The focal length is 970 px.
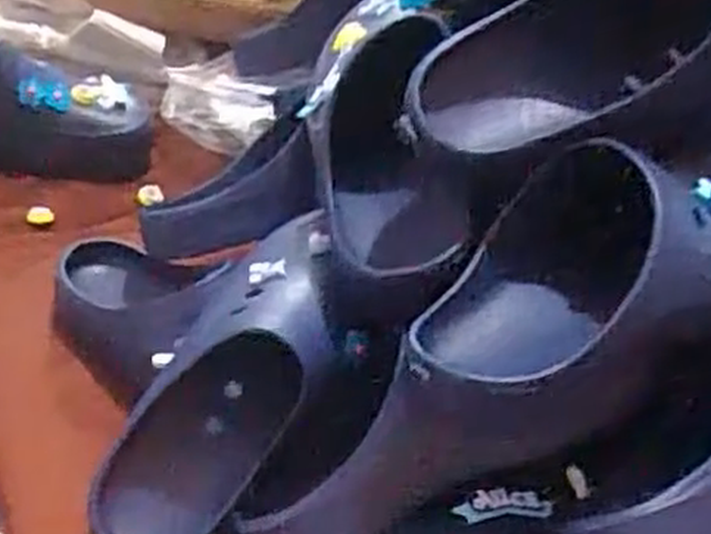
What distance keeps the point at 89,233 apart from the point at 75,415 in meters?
0.20

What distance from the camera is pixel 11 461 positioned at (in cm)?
71.1

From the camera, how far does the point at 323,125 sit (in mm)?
704

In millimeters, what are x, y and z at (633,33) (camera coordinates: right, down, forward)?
(150, -128, 576)

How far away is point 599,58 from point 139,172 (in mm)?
535

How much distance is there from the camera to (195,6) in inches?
40.74

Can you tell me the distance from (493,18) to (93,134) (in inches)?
19.44

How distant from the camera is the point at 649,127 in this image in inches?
23.33

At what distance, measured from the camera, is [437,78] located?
59.3 centimetres

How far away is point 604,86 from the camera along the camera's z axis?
1.951 ft

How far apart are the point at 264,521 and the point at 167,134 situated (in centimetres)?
51.8

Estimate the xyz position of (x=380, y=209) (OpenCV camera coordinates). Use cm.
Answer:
(1.5, -3.7, 64.9)

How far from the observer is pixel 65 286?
77.5 centimetres

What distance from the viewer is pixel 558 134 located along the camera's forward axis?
0.57 meters

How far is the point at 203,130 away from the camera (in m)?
0.98

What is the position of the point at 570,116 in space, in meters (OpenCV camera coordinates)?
(0.118, -0.083, 0.578)
